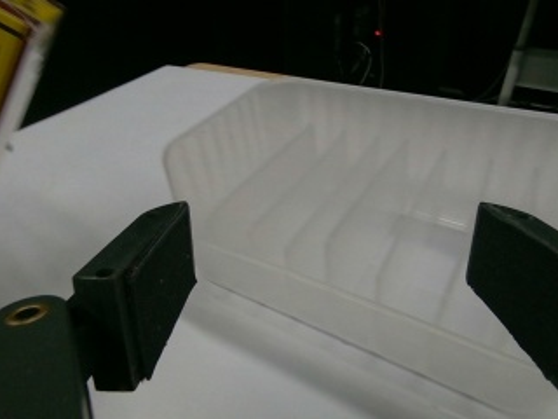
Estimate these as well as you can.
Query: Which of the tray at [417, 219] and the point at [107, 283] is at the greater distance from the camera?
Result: The tray at [417, 219]
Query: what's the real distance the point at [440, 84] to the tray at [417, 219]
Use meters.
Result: Approximately 1.54 meters
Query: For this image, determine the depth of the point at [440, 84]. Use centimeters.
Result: Approximately 159 centimeters
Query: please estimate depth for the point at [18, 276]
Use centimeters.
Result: Approximately 28 centimeters
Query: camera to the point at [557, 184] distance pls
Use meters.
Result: Approximately 0.22 meters
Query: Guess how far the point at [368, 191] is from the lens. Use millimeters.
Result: Approximately 212 millimeters
